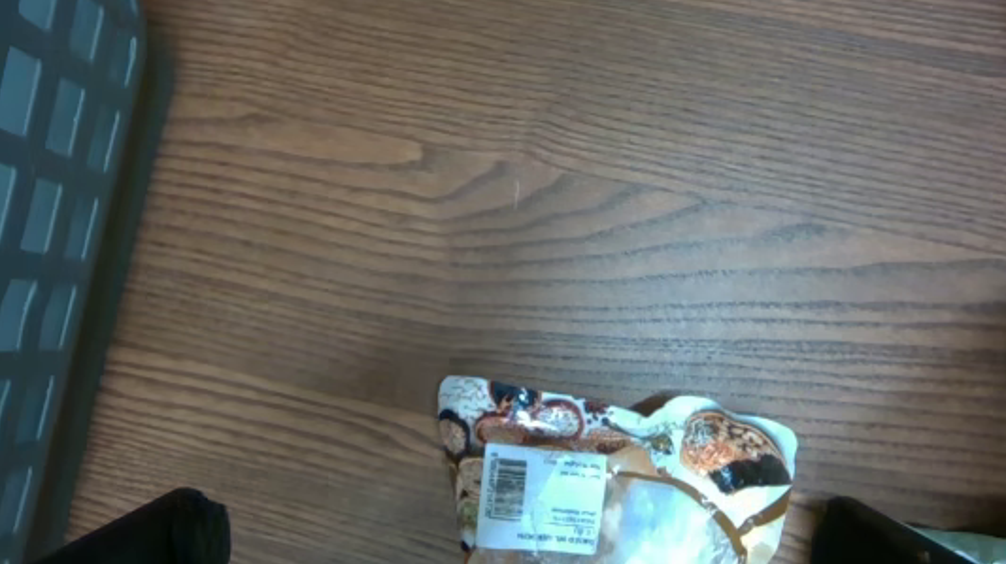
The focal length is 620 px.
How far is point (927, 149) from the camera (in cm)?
27.3
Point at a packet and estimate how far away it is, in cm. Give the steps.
Pixel: (620, 504)
Endpoints: (457, 512), (784, 512)
Size in the image = 784 − 457 = 327 px
True size ≈ 13.6 cm
Depth = focal length × true size / size in the image = 620 × 13.6 / 327 = 25.8 cm
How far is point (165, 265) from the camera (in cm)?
28.7
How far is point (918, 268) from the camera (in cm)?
27.0
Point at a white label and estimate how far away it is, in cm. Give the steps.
Pixel: (540, 485)
Endpoints: (482, 495), (600, 506)
Size in the image = √((600 − 482)² + (506 − 495)²) = 119 px
True size ≈ 4.6 cm
Depth = focal length × true size / size in the image = 620 × 4.6 / 119 = 24.0 cm
